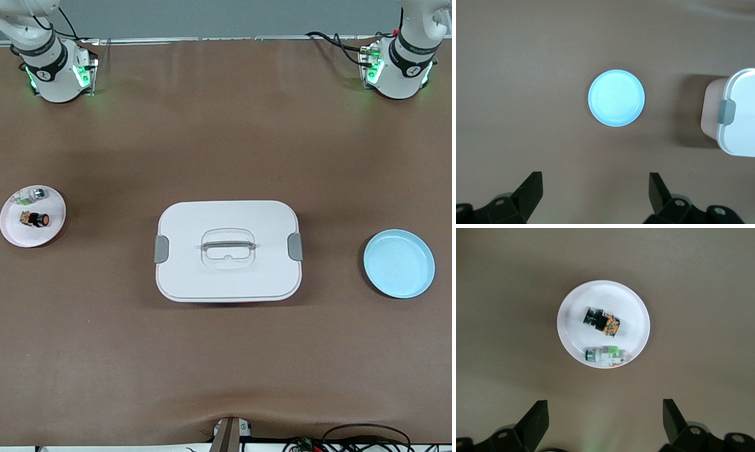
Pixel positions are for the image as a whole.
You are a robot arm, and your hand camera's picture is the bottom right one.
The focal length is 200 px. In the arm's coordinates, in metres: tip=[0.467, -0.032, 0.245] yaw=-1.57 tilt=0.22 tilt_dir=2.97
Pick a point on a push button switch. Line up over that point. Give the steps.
Push button switch: pixel (606, 355)
Going straight down, the gripper lands at: (615, 324)
Gap right in the image ≈ -0.020 m
Gap up in the image ≈ -0.065 m
Image right, in the arm's axes = (cos(yaw), sin(yaw)) = (cos(-1.57), sin(-1.57)) = (0.001, -1.000)
Image up, in the arm's axes = (-sin(yaw), cos(yaw)) = (1.000, 0.001)
Move = gap right * image right + gap up * image up = -0.020 * (0.001, -1.000) + (-0.065) * (1.000, 0.001) = (-0.065, 0.020) m
New position = tip + move = (0.467, -0.032) + (-0.065, 0.020) = (0.402, -0.012) m
Length of the move = sqrt((-0.065)^2 + 0.020^2) = 0.068 m
Lined up already (within 0.02 m)? 0.068 >= 0.02, so no
